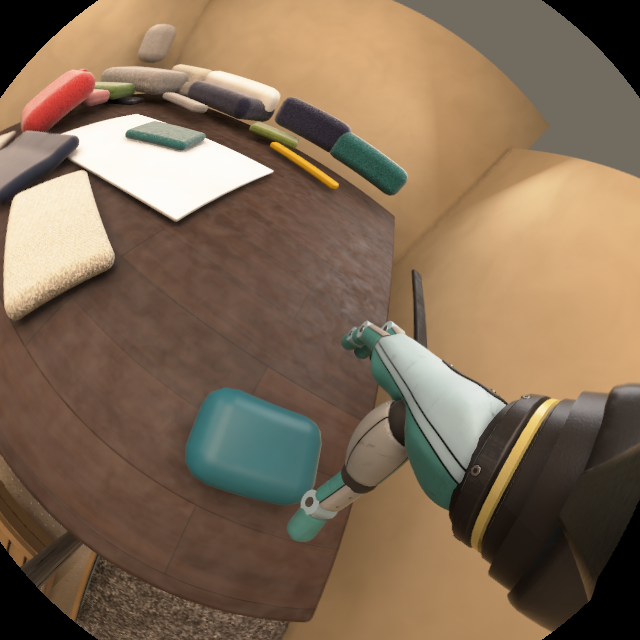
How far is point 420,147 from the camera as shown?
1.488 m

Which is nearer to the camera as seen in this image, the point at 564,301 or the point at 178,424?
the point at 178,424

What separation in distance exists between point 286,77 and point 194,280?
2298mm

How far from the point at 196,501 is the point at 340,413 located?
0.296 metres

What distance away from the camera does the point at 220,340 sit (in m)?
0.375

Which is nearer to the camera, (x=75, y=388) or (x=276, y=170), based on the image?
(x=75, y=388)

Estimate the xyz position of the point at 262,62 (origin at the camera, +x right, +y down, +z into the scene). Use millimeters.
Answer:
(-540, -2418, 1187)

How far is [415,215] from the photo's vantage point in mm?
1918

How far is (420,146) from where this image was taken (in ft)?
4.863

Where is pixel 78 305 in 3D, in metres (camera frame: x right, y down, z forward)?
(-0.408, -0.024, 0.245)

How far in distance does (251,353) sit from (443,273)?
137.7 cm

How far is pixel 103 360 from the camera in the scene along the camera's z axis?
0.792 feet

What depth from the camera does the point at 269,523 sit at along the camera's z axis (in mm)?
245

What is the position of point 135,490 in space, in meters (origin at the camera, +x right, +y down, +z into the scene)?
(-0.240, 0.222, 0.179)

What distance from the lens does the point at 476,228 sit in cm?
122.9

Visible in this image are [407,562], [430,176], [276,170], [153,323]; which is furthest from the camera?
[430,176]

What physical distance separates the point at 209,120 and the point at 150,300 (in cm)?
143.9

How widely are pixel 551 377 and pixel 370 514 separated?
32.27 inches

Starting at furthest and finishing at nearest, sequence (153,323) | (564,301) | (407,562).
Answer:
(564,301) > (407,562) > (153,323)

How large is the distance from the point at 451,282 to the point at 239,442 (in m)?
1.362

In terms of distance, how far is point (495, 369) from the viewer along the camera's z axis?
0.659 metres

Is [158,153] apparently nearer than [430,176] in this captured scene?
Yes

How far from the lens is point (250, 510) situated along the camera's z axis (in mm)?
246
